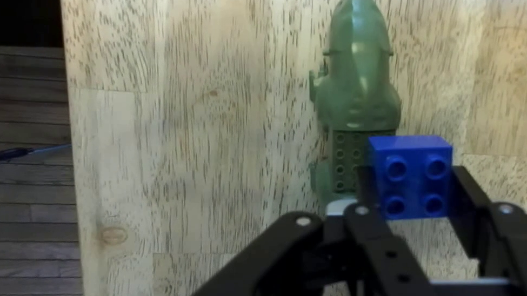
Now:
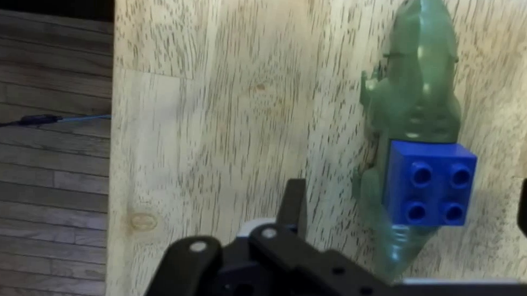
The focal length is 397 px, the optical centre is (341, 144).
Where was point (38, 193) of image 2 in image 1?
[15, 229]
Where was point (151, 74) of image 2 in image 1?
[105, 91]
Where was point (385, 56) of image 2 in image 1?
[325, 54]
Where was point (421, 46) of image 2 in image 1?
[354, 43]
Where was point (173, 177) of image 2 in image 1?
[138, 189]
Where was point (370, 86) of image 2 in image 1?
[316, 83]
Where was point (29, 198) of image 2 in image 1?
[6, 235]
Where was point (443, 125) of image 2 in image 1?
[381, 113]
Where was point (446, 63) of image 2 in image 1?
[379, 57]
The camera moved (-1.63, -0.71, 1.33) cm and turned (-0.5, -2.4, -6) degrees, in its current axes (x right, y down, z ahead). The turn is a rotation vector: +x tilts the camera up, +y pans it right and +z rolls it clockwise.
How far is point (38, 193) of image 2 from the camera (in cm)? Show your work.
Match in image 1: (15, 229)
Lens distortion: small
Corrected for the turn = (15, 229) rotated by (0.5, 2.4, 6) degrees = (36, 190)
Parallax in y = 190 - 193 = -3 px, too small to triangulate
Depth: about 114.1 cm
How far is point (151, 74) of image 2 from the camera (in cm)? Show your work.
Match in image 1: (105, 91)
Lens distortion: small
Corrected for the turn = (105, 91) rotated by (0.5, 2.4, 6) degrees = (133, 66)
Parallax in x = 133 - 151 = -18 px
Pixels from centre = 133 - 341 = -208 px
Depth = (focal length * move right - pixels from centre * move ahead) / parallax = (397 * (-1.63) - (-208) * 1.33) / (-18) = (-647.11 - (-276.64)) / (-18) = -370.47 / (-18) = 20.6 cm
